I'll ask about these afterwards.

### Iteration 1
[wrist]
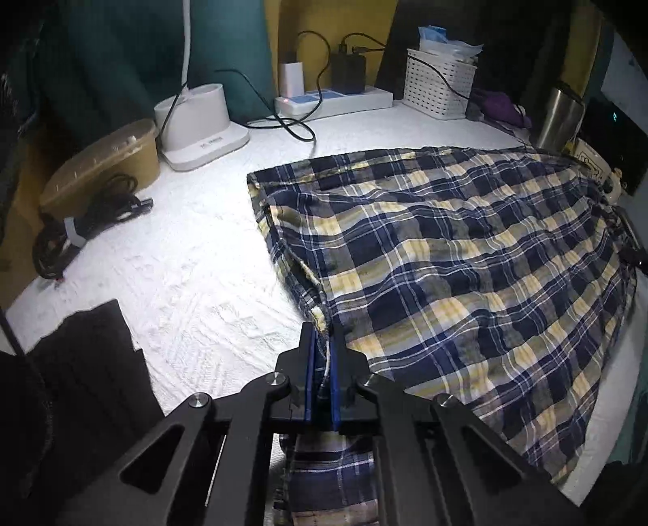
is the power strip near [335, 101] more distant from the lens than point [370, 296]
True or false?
true
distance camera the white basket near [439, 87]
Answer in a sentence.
It's 0.285 meters away.
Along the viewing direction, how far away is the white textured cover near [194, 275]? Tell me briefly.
Estimated at 0.149 meters.
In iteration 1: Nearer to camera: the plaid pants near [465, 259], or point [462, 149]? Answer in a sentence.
The plaid pants near [465, 259] are the nearer one.
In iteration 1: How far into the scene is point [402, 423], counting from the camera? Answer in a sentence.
It's roughly 0.056 meters from the lens.

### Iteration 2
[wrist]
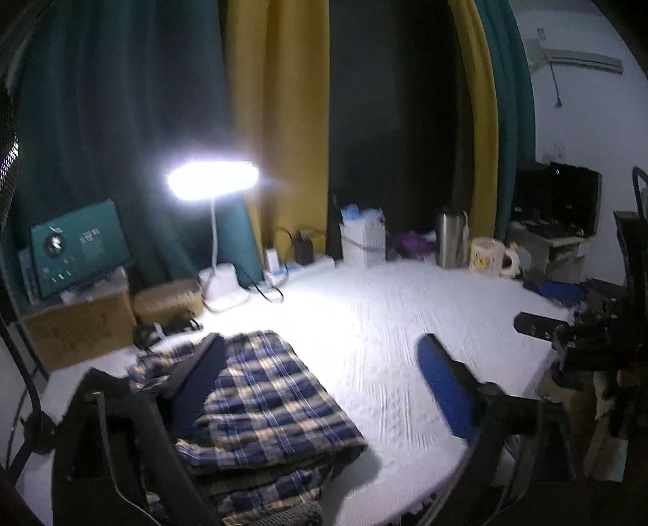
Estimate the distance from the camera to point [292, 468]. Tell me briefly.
Around 0.183 meters.
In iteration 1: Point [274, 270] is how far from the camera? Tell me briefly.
Roughly 0.154 meters from the viewpoint.
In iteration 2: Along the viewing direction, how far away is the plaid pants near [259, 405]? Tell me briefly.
Around 0.263 meters.
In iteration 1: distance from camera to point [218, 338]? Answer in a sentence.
It's roughly 0.126 meters from the lens.
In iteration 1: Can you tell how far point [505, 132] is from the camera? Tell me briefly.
Somewhere near 0.336 meters.
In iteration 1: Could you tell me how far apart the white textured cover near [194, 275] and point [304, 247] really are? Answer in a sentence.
They're about 0.076 meters apart.
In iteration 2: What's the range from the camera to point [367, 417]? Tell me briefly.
About 0.263 meters from the camera.
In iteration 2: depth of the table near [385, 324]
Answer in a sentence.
Its depth is about 0.441 meters.
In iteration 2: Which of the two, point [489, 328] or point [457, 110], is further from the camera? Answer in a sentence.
Point [457, 110], it's more distant.
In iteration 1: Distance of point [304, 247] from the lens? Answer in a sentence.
It's roughly 0.153 meters from the lens.
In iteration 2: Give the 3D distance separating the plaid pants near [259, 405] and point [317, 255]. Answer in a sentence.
It's about 0.506 meters.
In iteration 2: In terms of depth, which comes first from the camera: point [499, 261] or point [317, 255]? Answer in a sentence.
Point [499, 261] is closer to the camera.
